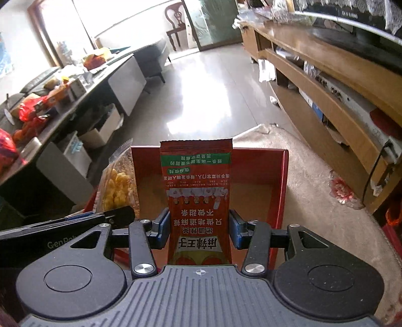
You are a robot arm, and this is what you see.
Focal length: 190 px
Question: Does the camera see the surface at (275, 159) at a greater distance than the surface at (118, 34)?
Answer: No.

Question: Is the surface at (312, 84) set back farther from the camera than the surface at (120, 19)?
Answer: No.

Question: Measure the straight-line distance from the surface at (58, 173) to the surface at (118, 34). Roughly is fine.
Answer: 3.53 meters.

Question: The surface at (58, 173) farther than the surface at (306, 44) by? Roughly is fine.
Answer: 0.10 meters.

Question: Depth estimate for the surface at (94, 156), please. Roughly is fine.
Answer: 0.79 meters.

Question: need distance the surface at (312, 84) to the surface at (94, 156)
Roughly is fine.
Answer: 0.90 meters.

